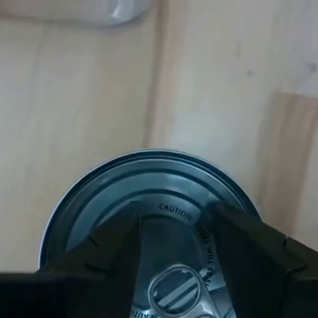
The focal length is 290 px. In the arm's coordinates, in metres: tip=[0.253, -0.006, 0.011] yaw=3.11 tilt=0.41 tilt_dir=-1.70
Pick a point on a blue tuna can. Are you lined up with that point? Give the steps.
Blue tuna can: at (149, 220)
Going straight down, the gripper lands at: (178, 209)
Offset right in the picture ~ -0.011 m
Offset up in the picture ~ -0.004 m
Picture right, in the arm's axes = (cos(yaw), sin(yaw)) = (cos(3.11), sin(3.11)) = (-1.000, 0.032)
Picture up, in the arm's axes = (-sin(yaw), cos(yaw)) = (-0.032, -1.000)
Move = offset right * picture right + offset up * picture up = -0.011 * (-1.000, 0.032) + (-0.004) * (-0.032, -1.000) = (0.011, 0.004) m
Goal = tip + move = (0.253, -0.006) + (0.011, 0.004) = (0.264, -0.002) m
Distance to move = sqrt(0.011**2 + 0.004**2) = 0.012 m
Lined up (within 0.02 m)? 0.012 < 0.02, so yes
